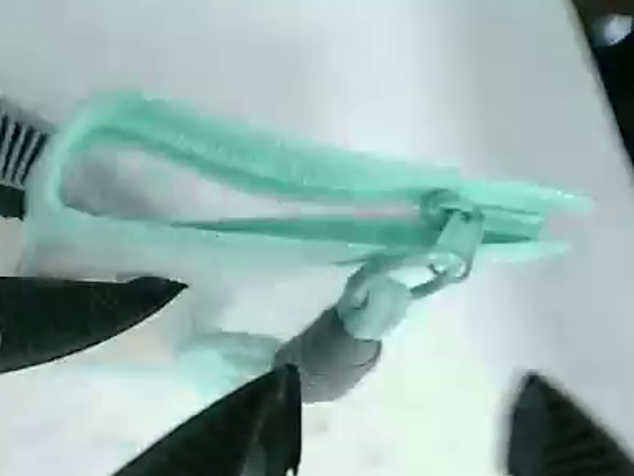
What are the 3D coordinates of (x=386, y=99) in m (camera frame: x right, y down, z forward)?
(0.039, -0.078, 0.421)

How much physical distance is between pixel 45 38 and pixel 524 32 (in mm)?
292

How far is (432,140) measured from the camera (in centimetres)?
42.7

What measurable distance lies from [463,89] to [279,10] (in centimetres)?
12.0

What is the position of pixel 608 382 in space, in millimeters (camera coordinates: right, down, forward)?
(174, 86, 434)

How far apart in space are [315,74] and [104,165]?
0.127 metres

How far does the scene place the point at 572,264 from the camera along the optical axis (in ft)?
1.465

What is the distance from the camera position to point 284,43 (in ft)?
1.323

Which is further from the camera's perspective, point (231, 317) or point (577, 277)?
point (577, 277)

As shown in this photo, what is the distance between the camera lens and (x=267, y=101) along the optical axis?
38.9 cm

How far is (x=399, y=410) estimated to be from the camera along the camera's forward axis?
1.219 feet

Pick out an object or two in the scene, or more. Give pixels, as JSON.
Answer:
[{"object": "grey tag", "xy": [328, 359]}]

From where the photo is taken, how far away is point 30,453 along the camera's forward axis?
29.8cm

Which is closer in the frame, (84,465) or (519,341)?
(84,465)

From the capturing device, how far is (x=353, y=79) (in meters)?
0.416

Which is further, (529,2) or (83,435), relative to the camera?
(529,2)

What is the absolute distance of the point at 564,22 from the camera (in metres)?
0.502

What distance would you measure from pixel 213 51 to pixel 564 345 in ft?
0.836
